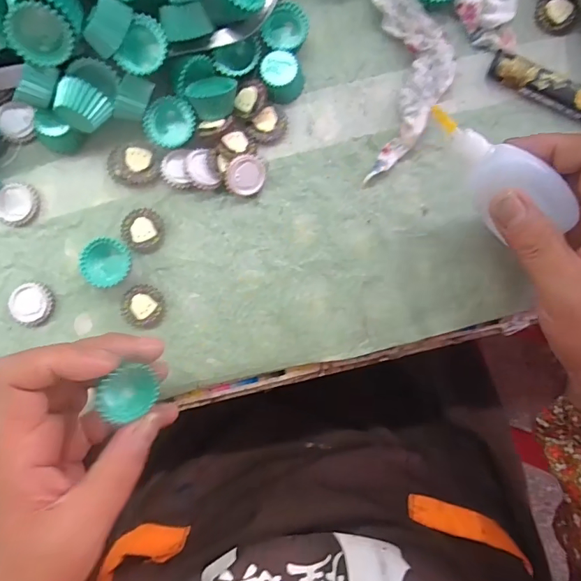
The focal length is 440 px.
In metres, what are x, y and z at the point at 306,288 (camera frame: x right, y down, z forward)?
(0.012, -0.002, 0.307)

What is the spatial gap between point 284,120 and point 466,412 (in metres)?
0.311

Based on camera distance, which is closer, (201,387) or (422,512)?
(201,387)

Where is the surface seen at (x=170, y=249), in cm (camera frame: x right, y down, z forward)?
(-8.3, -2.8, 30.8)

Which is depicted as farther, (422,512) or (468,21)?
(422,512)

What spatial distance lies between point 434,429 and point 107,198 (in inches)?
13.87

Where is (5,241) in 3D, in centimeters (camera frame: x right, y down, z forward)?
(-19.6, -3.4, 30.9)

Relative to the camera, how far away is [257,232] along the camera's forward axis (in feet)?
1.014

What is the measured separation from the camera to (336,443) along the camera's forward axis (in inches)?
15.33

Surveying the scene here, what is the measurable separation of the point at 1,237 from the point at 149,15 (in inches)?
6.96

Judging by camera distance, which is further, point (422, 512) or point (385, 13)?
point (422, 512)

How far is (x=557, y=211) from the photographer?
0.789 feet

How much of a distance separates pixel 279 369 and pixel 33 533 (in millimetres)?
162

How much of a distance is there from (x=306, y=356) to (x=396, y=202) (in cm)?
12.5

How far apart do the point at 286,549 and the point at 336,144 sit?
0.265 meters

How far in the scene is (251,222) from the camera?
31.0cm

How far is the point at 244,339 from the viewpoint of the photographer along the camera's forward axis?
1.005 feet

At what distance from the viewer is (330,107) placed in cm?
31.1

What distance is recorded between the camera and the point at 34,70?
0.266 metres

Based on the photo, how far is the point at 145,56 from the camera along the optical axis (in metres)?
0.284

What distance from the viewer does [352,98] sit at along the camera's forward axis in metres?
0.311
